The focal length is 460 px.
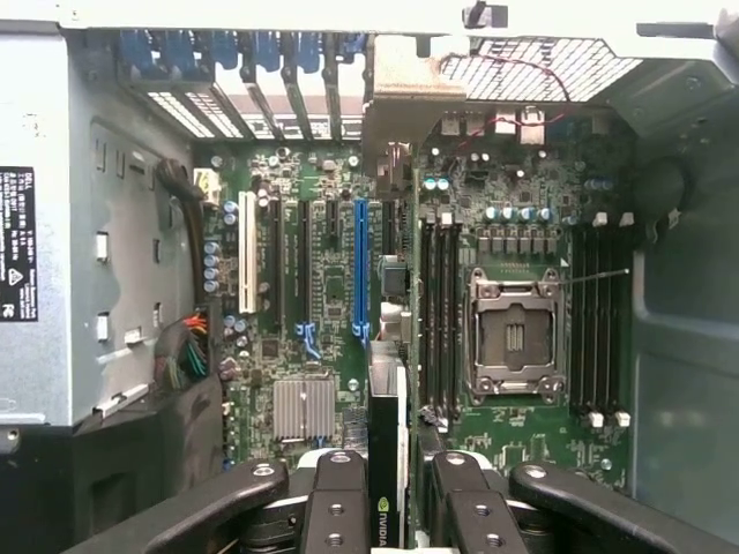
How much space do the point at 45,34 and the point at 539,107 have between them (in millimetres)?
280

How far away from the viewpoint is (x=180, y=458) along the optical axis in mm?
241

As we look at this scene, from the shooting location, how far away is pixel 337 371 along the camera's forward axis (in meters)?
0.34

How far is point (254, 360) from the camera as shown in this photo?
13.24 inches

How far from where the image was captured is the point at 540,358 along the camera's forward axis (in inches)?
13.46

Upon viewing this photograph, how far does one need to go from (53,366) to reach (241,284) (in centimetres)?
14.4

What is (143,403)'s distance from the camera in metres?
0.23

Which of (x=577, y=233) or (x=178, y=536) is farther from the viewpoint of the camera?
(x=577, y=233)

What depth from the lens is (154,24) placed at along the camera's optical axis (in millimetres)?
182

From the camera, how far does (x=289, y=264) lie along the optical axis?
335 mm

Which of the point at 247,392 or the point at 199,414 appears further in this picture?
the point at 247,392

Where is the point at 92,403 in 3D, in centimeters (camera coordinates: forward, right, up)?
(20.4, -12.5, -5.5)

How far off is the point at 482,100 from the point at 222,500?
290 mm

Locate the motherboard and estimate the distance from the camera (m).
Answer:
(311, 290), 0.337 m

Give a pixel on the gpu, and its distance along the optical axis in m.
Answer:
[387, 468], 0.119 m

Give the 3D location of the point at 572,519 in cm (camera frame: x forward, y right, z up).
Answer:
(9.0, 4.1, -4.8)

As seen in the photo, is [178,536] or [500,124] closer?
[178,536]

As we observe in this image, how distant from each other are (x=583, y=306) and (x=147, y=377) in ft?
1.00

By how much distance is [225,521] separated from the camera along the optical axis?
0.09 meters
